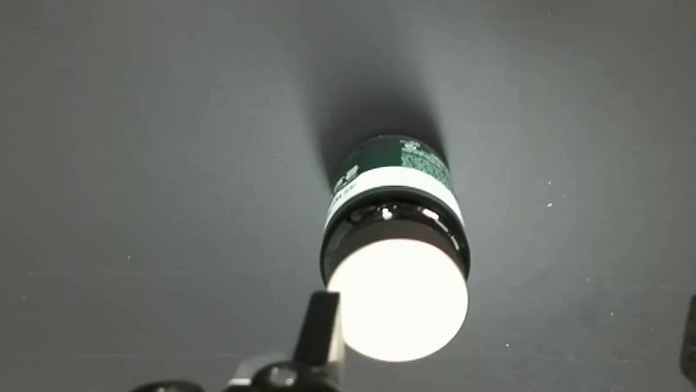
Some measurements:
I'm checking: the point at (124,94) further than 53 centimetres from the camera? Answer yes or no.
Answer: No
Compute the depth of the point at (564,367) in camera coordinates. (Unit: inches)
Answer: Around 15.5 inches
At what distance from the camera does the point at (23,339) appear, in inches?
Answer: Around 15.8 inches
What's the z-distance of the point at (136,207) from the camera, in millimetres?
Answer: Around 362 millimetres
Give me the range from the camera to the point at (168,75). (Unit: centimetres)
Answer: Around 33.2 centimetres
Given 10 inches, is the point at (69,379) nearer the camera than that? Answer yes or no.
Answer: No
